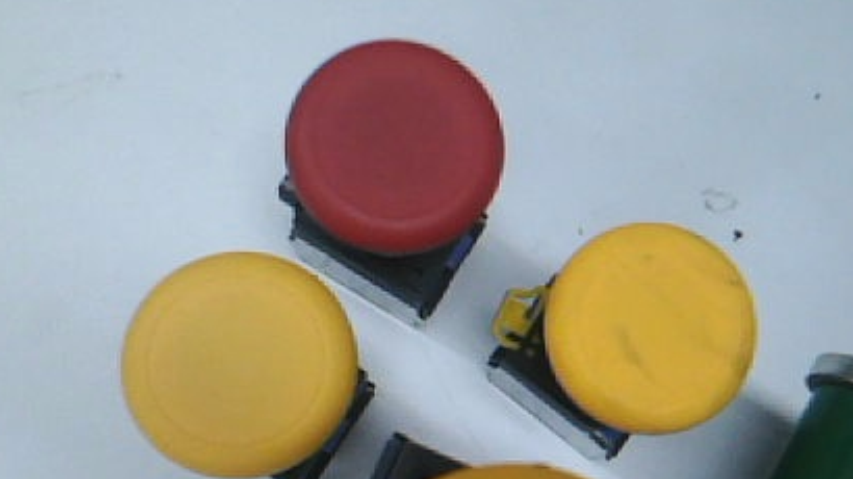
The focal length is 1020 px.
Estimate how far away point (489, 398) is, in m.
0.251
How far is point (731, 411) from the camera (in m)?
0.259
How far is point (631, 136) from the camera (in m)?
0.266
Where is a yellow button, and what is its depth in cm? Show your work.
Position in the image: (240, 355)
Edges: (123, 364), (356, 364)
Apparent span = 356 − 123 = 233 px
Physical span ≈ 3.8 cm
Distance from the camera = focal length × physical span ÷ apparent span = 1020 × 3.8 ÷ 233 = 16.6 cm
